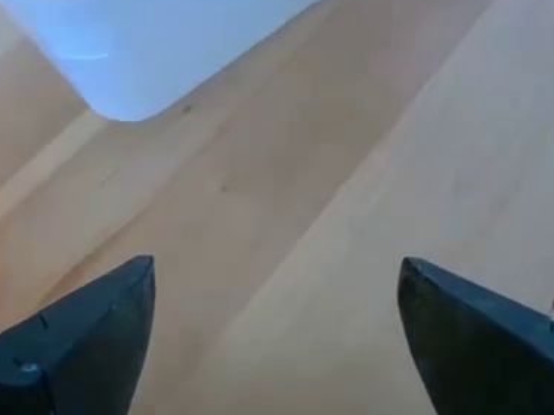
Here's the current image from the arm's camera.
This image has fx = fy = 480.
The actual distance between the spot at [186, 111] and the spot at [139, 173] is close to 3 centimetres.
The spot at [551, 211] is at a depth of 17 centimetres.
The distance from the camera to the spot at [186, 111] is 18 centimetres.
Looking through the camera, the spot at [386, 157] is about 17 centimetres away.
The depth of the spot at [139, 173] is 16 centimetres.
